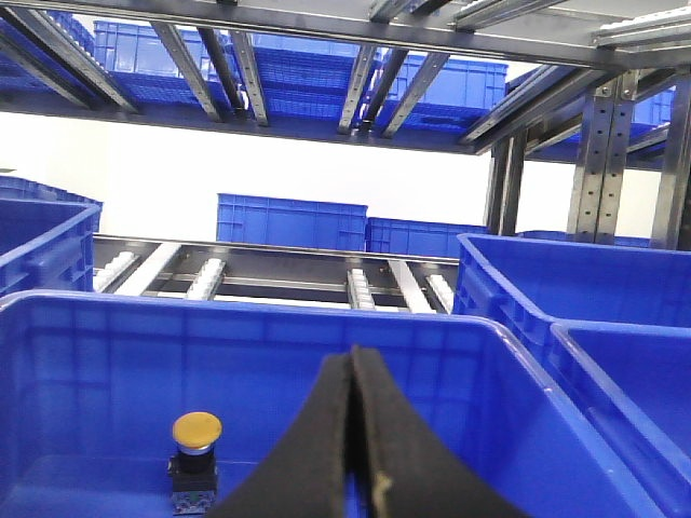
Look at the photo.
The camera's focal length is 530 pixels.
**Question:** camera to the yellow button near (197, 431) distance pls
[cm]
**Answer:** 41.1

**Question:** Is pixel (428, 250) located more distant from the camera compared to pixel (42, 437)?
**Answer:** Yes

**Question:** Which of the two, pixel (48, 324) or pixel (531, 142), is further from the camera?
**Answer:** pixel (531, 142)

**Question:** Okay, pixel (138, 362) versus pixel (9, 105): which one's closer to the camera?
**Answer:** pixel (138, 362)

**Question:** Please report the distance between the lens and pixel (243, 106). [cm]
**Answer:** 143.0

